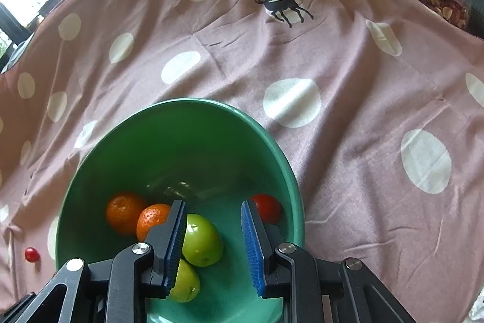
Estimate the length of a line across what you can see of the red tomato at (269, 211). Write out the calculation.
True size ~ 2.5 cm
Edges: (260, 193), (276, 223)
Apparent size = sqrt((276 - 260)**2 + (223 - 193)**2) = 34 px
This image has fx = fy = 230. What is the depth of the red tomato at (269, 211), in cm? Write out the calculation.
Distance from the camera = focal length * true size / apparent size = 230 * 2.5 / 34 = 16.9 cm
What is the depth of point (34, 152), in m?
0.41
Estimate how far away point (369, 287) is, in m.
0.05
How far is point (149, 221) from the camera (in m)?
0.17
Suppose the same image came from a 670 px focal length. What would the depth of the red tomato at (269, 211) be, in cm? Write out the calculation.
Distance from the camera = focal length * true size / apparent size = 670 * 2.5 / 34 = 49.3 cm
